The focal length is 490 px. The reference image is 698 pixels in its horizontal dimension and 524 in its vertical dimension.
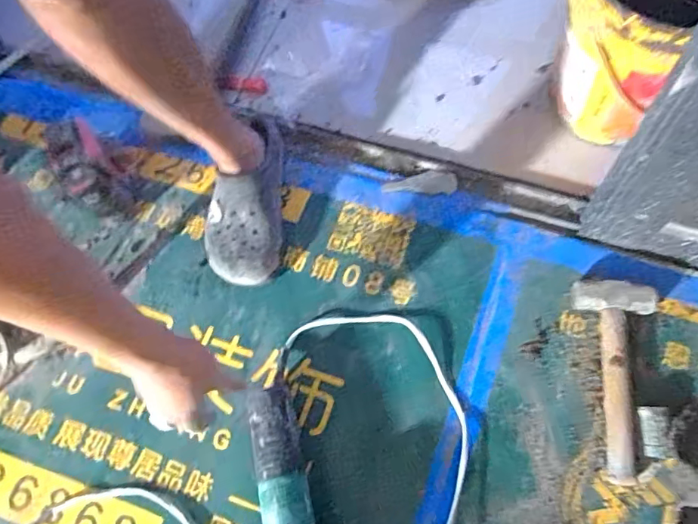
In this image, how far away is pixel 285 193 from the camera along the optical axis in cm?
78.7

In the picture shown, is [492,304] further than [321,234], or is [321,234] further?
[321,234]

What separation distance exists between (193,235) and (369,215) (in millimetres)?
266

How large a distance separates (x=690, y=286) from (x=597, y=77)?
1.036ft

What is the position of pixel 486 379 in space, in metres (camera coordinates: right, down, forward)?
(0.183, 0.157, 0.630)

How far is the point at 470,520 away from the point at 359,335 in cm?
26.9

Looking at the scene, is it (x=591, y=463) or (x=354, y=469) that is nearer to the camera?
(x=591, y=463)

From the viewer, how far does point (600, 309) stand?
61.7 cm

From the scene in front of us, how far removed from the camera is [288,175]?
0.798 m

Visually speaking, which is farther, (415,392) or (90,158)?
(90,158)

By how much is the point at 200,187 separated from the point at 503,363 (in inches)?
21.07

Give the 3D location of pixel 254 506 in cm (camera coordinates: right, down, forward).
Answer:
(-11.2, 30.2, 62.3)

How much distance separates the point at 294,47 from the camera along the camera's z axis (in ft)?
3.011

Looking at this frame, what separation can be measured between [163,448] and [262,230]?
1.023 feet

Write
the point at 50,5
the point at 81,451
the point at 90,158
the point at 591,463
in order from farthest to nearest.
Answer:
the point at 90,158
the point at 81,451
the point at 591,463
the point at 50,5

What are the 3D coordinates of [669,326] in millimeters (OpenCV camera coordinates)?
(430, 86, 606)

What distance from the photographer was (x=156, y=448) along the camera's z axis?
67.7 cm

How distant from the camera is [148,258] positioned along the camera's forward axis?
76.8 cm

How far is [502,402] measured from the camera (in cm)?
61.3

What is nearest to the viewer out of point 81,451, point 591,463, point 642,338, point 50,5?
point 50,5

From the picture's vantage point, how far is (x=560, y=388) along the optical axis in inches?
23.73

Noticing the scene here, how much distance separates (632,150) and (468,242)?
260mm

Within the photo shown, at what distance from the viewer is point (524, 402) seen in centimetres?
60.6
